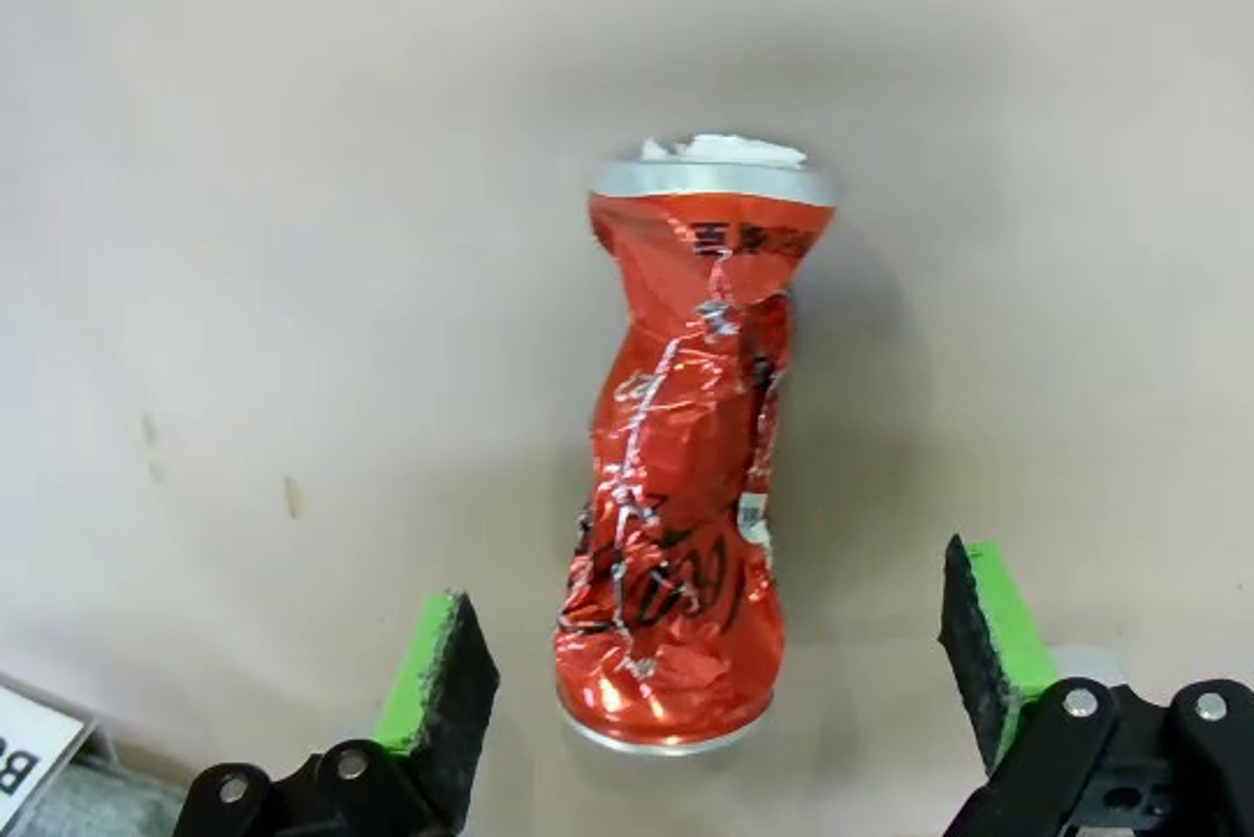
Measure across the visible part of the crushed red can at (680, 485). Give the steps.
Actual size ≈ 12.6 cm
Edges: (651, 749), (719, 136)
Apparent size = √((719 − 651)² + (749 − 136)²) = 617 px
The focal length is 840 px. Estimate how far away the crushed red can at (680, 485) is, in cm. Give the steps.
Distance from the camera = focal length × actual size / apparent size = 840 × 12.6 / 617 = 17.2 cm
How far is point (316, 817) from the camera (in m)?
0.09
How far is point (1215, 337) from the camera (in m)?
0.18
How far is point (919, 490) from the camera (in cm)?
19.7
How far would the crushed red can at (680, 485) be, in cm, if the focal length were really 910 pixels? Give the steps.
Distance from the camera = focal length × actual size / apparent size = 910 × 12.6 / 617 = 18.6 cm
